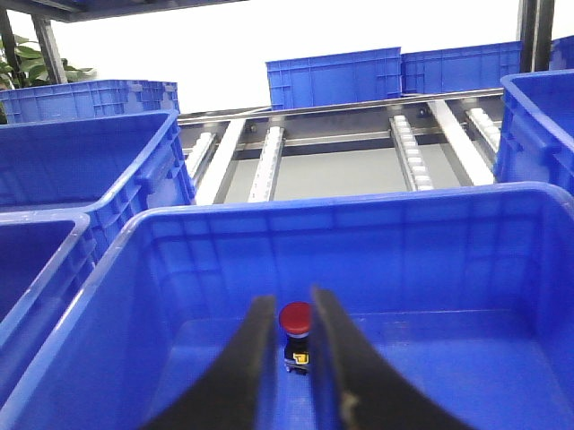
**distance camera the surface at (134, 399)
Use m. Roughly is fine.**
Roughly 0.42 meters from the viewpoint.

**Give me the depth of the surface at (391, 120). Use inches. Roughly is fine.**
40 inches, roughly.

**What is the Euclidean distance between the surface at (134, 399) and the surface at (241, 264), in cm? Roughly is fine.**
Around 16 centimeters.

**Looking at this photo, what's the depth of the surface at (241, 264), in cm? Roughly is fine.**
Estimated at 49 centimeters.

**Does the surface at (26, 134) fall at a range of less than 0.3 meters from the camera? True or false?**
false

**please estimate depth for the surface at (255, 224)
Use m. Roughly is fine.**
0.46 meters or so.

